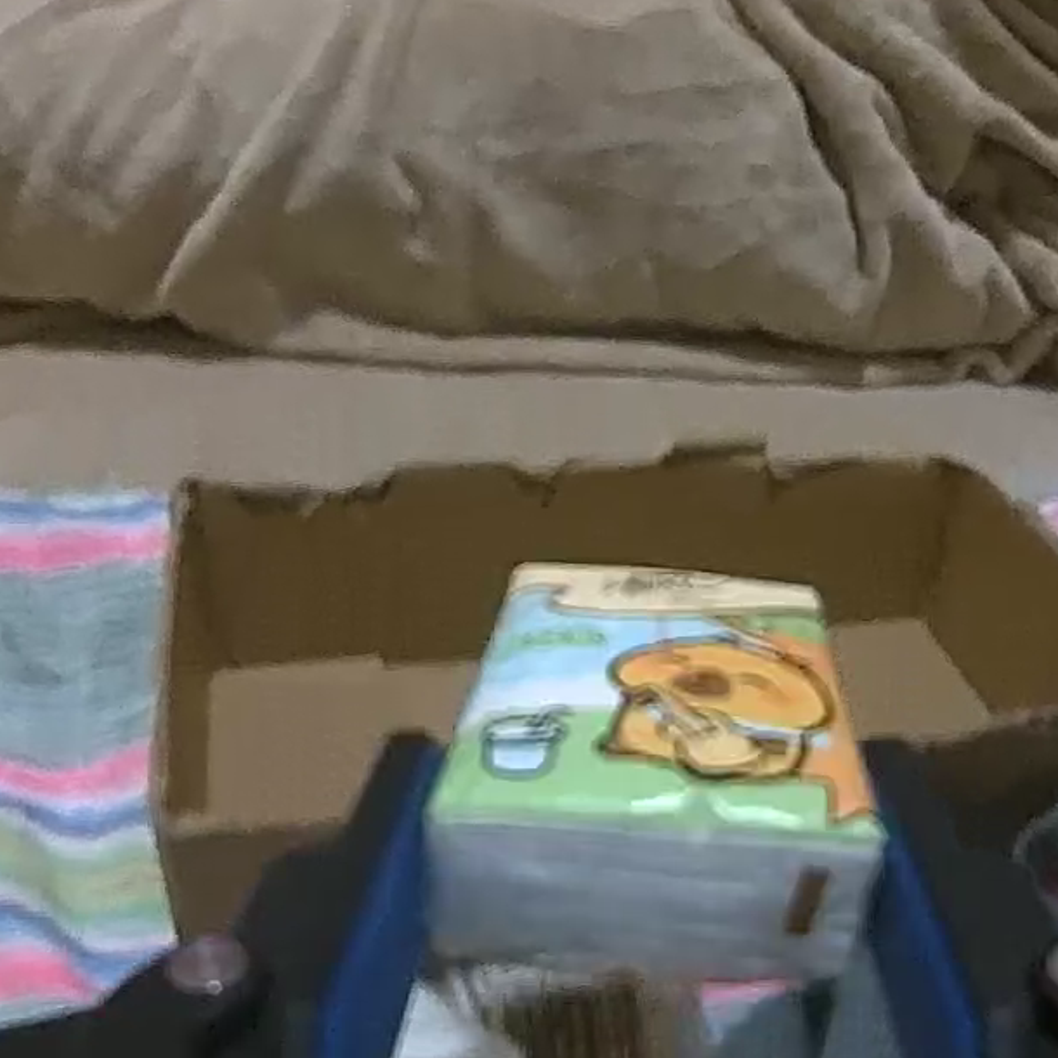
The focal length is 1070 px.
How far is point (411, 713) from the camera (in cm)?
30.6
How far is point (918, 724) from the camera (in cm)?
33.4
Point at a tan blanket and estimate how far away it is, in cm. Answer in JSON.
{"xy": [892, 26], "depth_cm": 48.8}
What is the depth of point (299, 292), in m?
0.466
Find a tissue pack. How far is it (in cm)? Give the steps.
Location: (651, 793)
Edge pixels: (448, 754), (870, 788)
Span in pixels = sqrt((870 - 448)**2 + (788 - 754)**2) = 423 px
Physical span ~ 4.3 cm
Depth = focal length * physical span / span in pixels = 1070 * 4.3 / 423 = 10.9 cm
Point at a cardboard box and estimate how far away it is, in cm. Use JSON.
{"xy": [323, 621], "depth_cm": 30.6}
